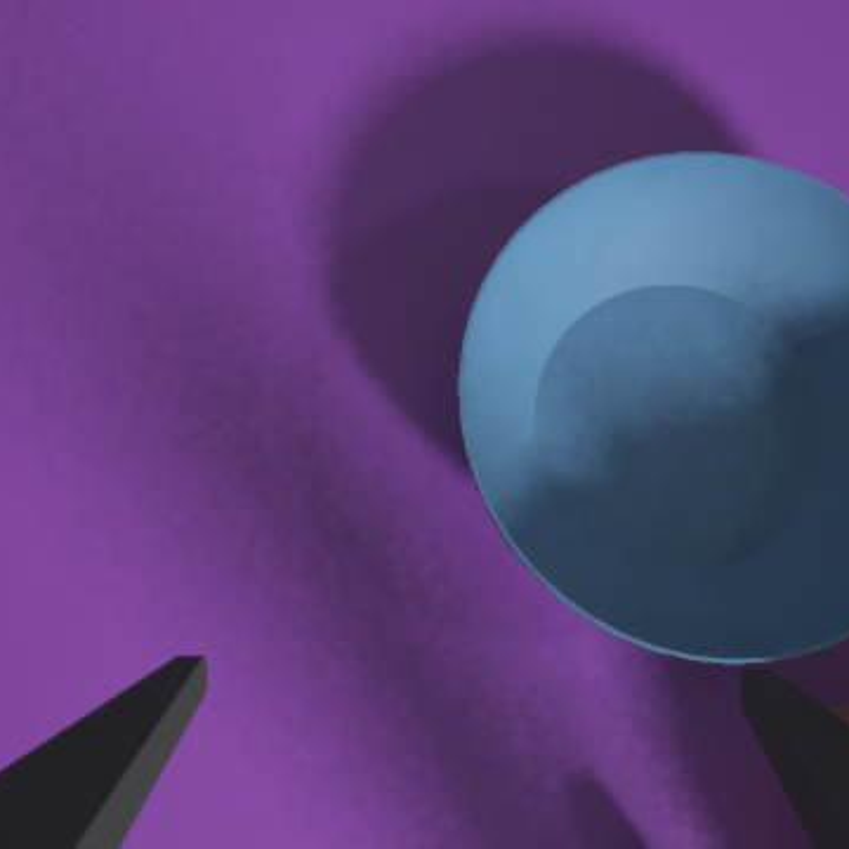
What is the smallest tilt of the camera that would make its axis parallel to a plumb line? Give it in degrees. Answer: About 13 degrees
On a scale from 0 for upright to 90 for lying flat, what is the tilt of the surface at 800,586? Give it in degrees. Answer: About 43 degrees
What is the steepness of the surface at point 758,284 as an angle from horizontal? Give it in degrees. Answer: About 39 degrees
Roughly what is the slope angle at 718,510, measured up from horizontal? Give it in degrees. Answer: About 0 degrees
